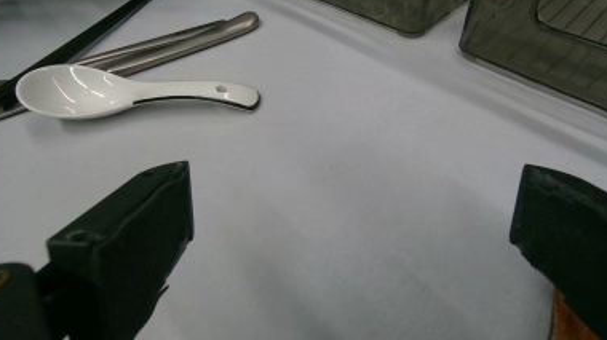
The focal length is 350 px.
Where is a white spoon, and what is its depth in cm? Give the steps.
Location: (67, 91)
Edges: (16, 92), (256, 92)
Size in the image = 256 − 16 = 240 px
True size ≈ 13.0 cm
Distance from the camera = focal length × true size ÷ size in the image = 350 × 13.0 ÷ 240 = 19.0 cm
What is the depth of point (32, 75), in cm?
19.6
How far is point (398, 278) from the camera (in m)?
0.126
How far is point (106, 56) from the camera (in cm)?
23.3
